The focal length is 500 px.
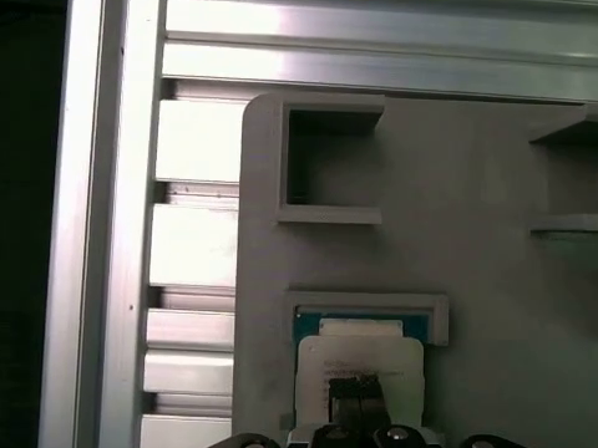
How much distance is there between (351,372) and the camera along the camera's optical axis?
165mm

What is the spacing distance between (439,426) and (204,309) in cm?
9.8

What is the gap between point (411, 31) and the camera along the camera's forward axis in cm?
19.0

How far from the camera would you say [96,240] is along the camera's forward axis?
19.4 centimetres

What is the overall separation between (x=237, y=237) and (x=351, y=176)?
4.9 cm

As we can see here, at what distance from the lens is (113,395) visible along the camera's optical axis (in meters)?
0.19

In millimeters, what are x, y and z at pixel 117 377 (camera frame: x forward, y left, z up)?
(193, 69, -58)

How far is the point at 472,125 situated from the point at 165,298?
135 millimetres

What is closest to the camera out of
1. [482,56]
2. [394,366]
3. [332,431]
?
[332,431]

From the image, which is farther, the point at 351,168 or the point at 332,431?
the point at 351,168

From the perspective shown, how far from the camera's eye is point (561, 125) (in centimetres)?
15.8

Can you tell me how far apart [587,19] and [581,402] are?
15.0 centimetres

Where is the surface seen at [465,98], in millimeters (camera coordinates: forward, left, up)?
(190, -66, 49)

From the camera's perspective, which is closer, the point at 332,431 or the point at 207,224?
the point at 332,431

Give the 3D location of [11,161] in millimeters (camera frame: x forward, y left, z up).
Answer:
(1035, 588, 130)

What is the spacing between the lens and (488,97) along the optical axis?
189 millimetres

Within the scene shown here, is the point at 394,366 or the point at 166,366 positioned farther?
the point at 166,366

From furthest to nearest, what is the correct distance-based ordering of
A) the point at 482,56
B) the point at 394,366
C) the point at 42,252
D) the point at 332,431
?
the point at 42,252 → the point at 482,56 → the point at 394,366 → the point at 332,431

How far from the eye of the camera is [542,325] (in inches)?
7.15

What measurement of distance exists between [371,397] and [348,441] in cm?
3.5

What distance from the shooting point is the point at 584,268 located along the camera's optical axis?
0.18 m

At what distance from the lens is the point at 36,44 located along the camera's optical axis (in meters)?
1.03

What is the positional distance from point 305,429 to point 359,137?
102mm
